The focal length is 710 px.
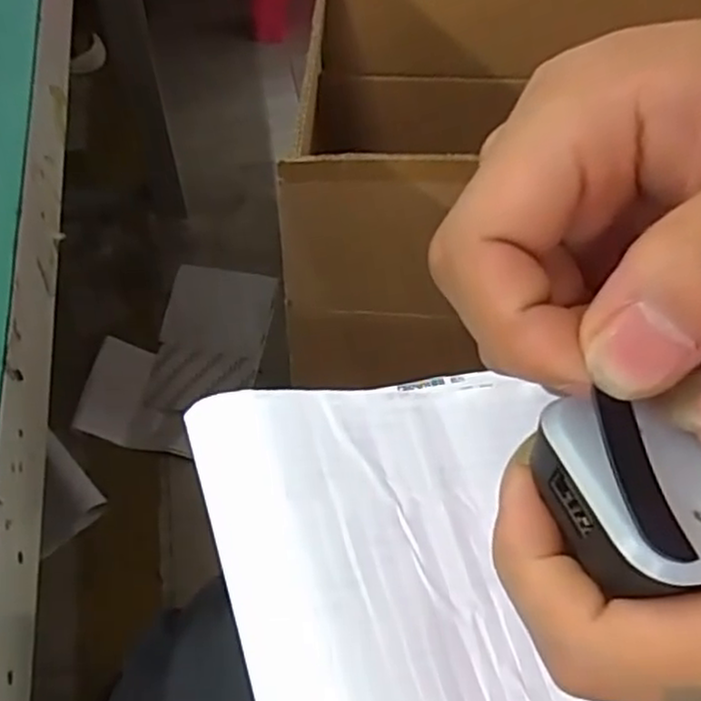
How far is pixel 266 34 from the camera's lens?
162.9 centimetres

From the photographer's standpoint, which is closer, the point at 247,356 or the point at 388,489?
the point at 388,489

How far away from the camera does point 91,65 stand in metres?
1.516

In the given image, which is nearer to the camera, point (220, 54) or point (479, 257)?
point (479, 257)

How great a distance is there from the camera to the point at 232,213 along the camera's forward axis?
1310 mm

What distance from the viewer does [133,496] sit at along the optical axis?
983 millimetres

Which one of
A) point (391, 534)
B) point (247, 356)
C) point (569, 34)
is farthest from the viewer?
point (247, 356)

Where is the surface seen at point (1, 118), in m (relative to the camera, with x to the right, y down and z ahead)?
(-0.171, -0.113, 0.337)

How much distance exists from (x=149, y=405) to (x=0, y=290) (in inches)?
32.39

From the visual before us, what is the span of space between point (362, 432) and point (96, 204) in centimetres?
103.5

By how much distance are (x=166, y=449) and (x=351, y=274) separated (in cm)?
50.3

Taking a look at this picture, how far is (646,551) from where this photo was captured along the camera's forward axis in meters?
0.127

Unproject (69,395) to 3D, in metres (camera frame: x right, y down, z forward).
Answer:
(-0.428, 0.069, 1.040)

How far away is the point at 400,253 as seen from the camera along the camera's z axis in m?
0.633

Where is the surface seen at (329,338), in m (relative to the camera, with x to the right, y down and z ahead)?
(-0.023, -0.011, 0.720)

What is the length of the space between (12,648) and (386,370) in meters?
0.552

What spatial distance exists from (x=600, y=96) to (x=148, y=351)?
41.17 inches

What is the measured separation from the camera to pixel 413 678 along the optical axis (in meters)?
0.219

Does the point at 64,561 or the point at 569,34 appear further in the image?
the point at 64,561

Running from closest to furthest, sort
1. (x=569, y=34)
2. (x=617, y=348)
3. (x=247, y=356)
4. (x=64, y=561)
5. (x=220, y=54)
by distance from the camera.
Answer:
(x=617, y=348) → (x=569, y=34) → (x=64, y=561) → (x=247, y=356) → (x=220, y=54)

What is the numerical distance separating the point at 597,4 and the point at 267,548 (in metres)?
0.754

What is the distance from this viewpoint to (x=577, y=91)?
0.481 ft

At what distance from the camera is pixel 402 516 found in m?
0.255
